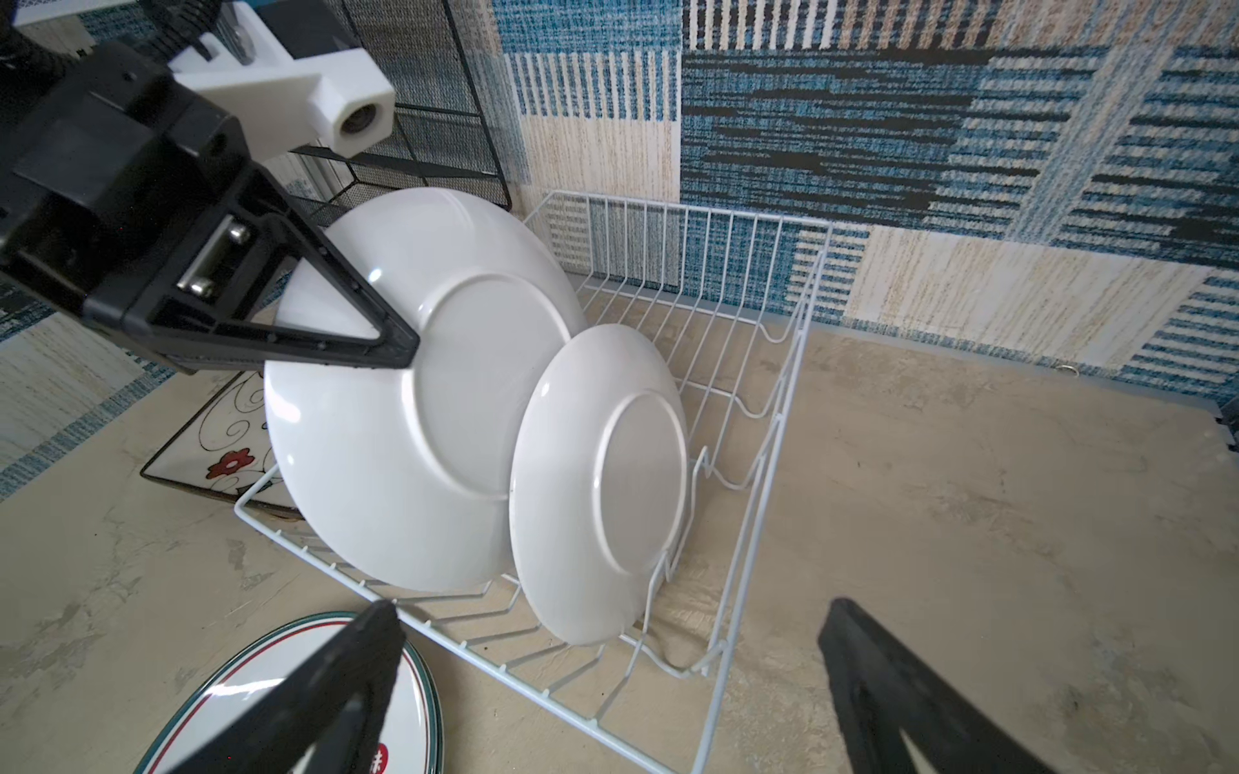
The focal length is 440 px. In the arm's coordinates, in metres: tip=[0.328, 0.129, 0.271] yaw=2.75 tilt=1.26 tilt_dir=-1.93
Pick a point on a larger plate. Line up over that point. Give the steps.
Larger plate: at (402, 436)
Going straight down, the gripper lands at: (652, 773)
Gap right in the picture ~ -0.090 m
Gap up in the picture ~ 0.085 m
Picture right, in the arm's axes = (cos(yaw), sin(yaw)) = (cos(2.75), sin(2.75)) = (-0.924, 0.382)
Picture up, in the arm's axes = (-sin(yaw), cos(yaw)) = (-0.382, -0.924)
Move = gap right * picture right + gap up * picture up = -0.090 * (-0.924, 0.382) + 0.085 * (-0.382, -0.924) = (0.051, -0.113) m
Target = tip + move = (0.328, 0.129) + (0.051, -0.113) = (0.379, 0.016) m
Length of the move = sqrt(0.051**2 + (-0.113)**2) = 0.124 m
Lined up before moving (within 0.02 m)? 0.124 >= 0.02, so no
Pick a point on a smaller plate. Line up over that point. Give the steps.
Smaller plate: at (604, 482)
Going straight down, the gripper lands at: (652, 773)
Gap right in the picture ~ -0.013 m
Gap up in the picture ~ 0.108 m
Picture right, in the arm's axes = (cos(yaw), sin(yaw)) = (cos(2.75), sin(2.75)) = (-0.924, 0.382)
Picture up, in the arm's axes = (-sin(yaw), cos(yaw)) = (-0.382, -0.924)
Move = gap right * picture right + gap up * picture up = -0.013 * (-0.924, 0.382) + 0.108 * (-0.382, -0.924) = (-0.029, -0.105) m
Target = tip + move = (0.328, 0.129) + (-0.029, -0.105) = (0.299, 0.024) m
Length of the move = sqrt((-0.029)**2 + (-0.105)**2) = 0.109 m
Lined up before moving (within 0.02 m)? 0.109 >= 0.02, so no
